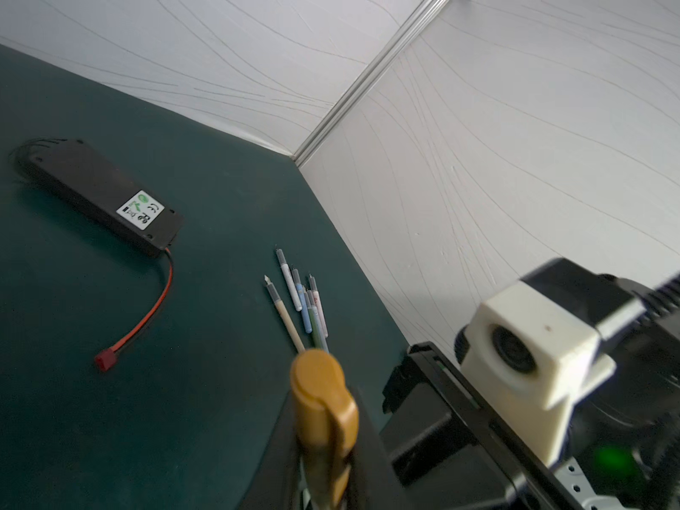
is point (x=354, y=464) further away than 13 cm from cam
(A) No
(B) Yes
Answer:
A
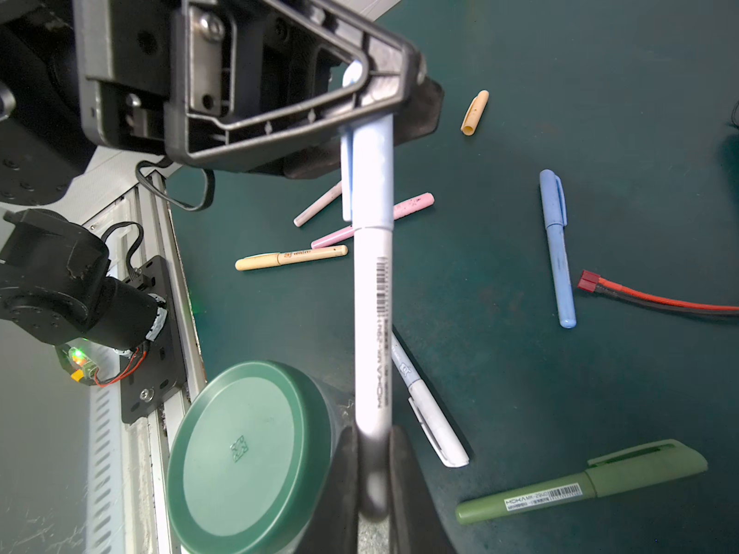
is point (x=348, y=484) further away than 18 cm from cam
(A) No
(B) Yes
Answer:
A
